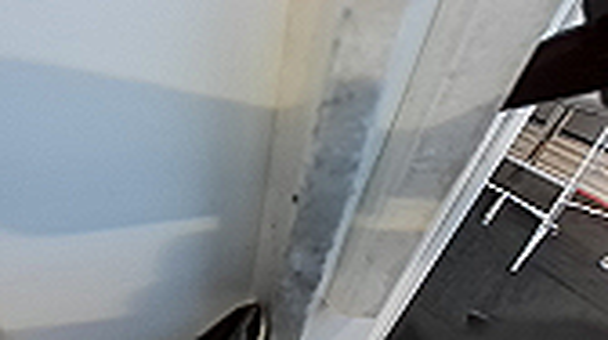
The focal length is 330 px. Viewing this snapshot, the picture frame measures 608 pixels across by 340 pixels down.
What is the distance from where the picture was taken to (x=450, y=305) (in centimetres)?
129.9

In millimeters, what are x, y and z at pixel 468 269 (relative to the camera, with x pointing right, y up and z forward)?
(767, -413, 1469)

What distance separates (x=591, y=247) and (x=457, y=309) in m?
1.03

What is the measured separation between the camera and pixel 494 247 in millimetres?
1611

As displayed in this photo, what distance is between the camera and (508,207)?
1.92 m

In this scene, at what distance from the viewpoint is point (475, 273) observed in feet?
4.77

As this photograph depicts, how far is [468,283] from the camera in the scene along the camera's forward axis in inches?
55.23

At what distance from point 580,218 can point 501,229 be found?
0.65 metres

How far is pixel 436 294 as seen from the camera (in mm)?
1331

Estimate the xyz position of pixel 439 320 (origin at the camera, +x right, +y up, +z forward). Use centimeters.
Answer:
(53.7, -54.3, 123.9)

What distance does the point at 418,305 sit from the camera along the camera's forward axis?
1.28 metres

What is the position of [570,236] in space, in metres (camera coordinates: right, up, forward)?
(1.486, -0.321, 1.773)

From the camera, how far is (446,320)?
1.24 m

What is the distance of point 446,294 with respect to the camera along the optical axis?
4.395ft
